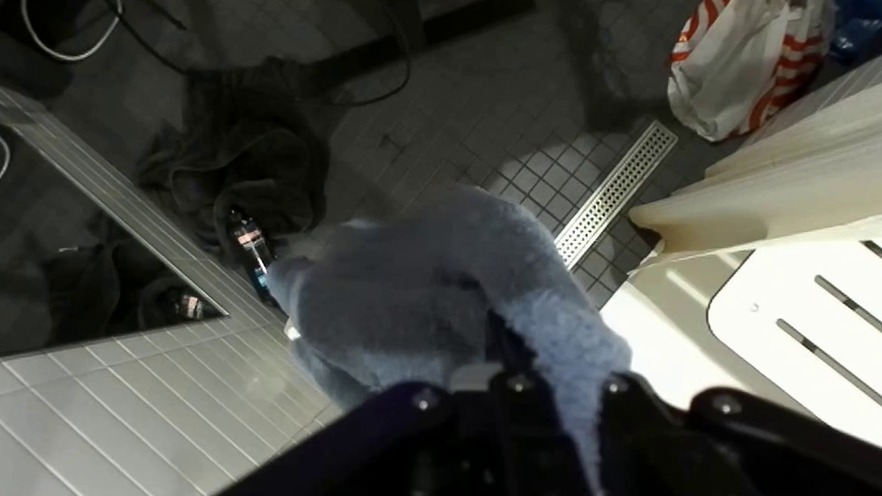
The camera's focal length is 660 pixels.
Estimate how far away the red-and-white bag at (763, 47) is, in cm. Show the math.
Actual size ≈ 27.2 cm
Edge pixels: (701, 2), (805, 78)
Apparent size = √((805 - 701)² + (78 - 2)²) = 129 px
Depth = focal length × actual size / apparent size = 660 × 27.2 / 129 = 139.2 cm
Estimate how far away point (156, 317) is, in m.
1.568
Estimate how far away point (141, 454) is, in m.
0.737
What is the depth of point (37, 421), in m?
0.662
